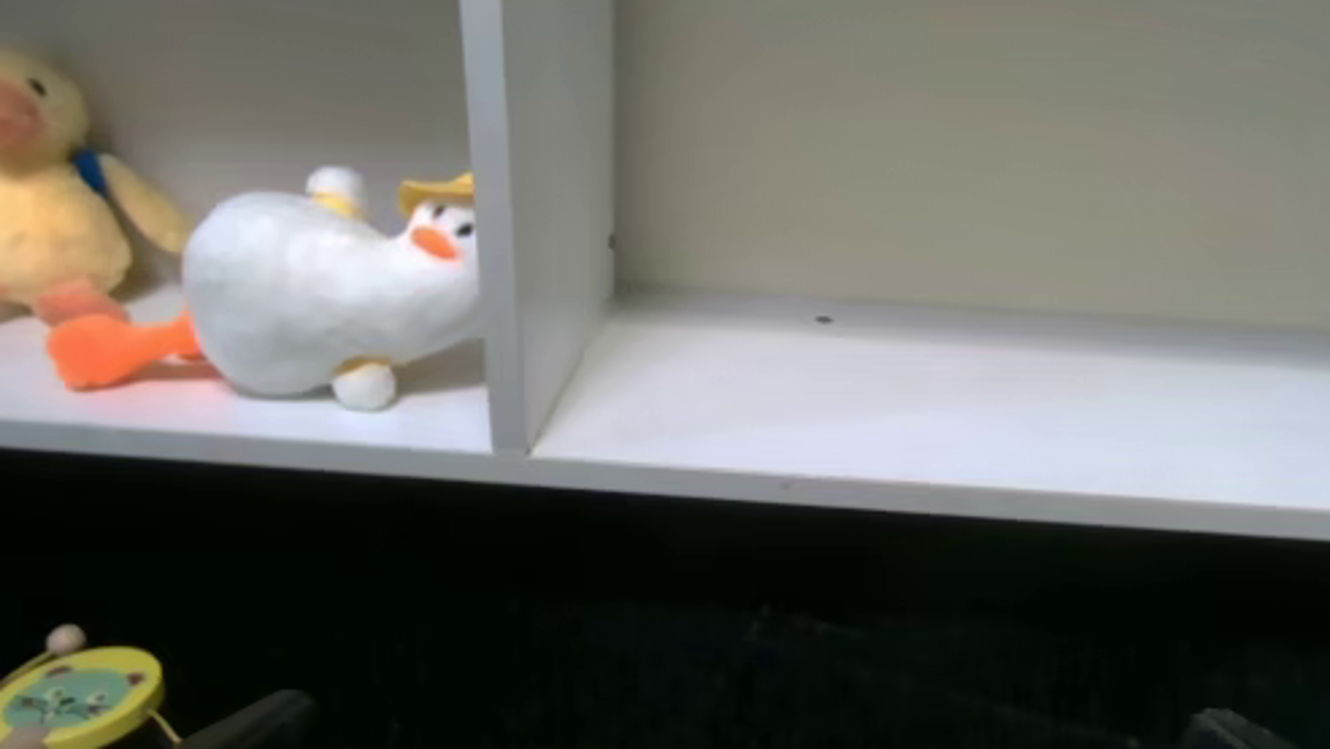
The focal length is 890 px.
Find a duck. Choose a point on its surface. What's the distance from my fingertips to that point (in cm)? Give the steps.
Where the fingertips would meet: pixel (755, 716), depth ≈ 9.9 cm
Duck: pixel (1, 179), depth ≈ 37.4 cm
Ahead = object depth − fingertip depth = 37.4 − 9.9 = 27.5 cm
Right of the fingertips ≈ -32.0 cm
Down from the fingertips ≈ -14.3 cm
Total distance = √(ahead² + right² + down²) = √(27.5² + (-32.0)² + (-14.3)²) = 44.6 cm
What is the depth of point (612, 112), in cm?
43.6
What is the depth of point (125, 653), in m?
0.321
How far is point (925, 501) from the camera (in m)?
0.314
